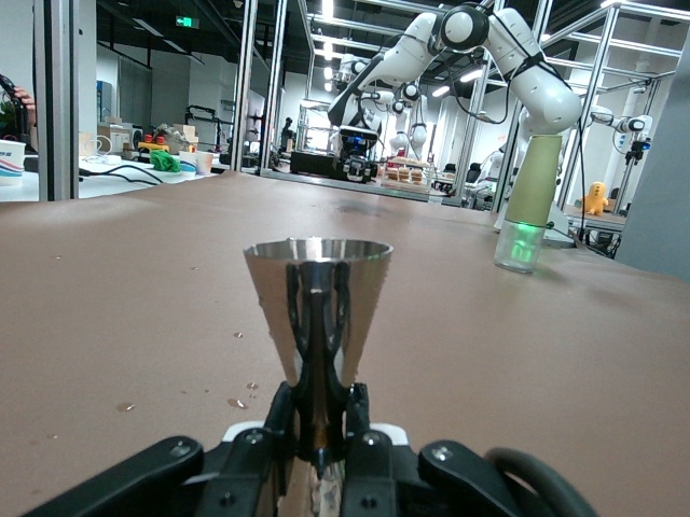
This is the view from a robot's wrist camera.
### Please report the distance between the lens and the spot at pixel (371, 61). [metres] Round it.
1.18 metres

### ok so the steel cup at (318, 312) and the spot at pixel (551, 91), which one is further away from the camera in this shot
The spot at pixel (551, 91)

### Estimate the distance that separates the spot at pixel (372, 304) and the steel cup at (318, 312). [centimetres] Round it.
2 centimetres

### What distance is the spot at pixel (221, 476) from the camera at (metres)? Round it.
0.09 metres

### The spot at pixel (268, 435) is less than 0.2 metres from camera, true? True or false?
True

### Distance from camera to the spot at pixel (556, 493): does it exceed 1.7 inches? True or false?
True

